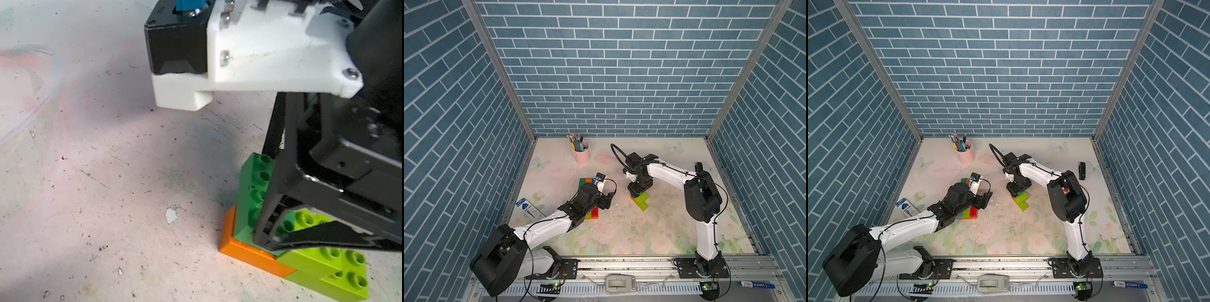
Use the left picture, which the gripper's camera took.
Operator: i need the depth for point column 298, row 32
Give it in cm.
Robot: I'd say 13.6 cm.
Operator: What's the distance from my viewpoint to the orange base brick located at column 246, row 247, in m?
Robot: Around 0.228 m.
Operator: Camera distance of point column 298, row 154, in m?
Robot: Estimated at 0.144 m.
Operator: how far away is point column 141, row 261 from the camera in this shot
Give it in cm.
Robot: I'd estimate 21.3 cm.
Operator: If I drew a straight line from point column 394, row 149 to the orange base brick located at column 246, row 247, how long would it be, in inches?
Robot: Close to 4.8 in.
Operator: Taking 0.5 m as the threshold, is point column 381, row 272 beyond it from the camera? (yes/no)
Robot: no
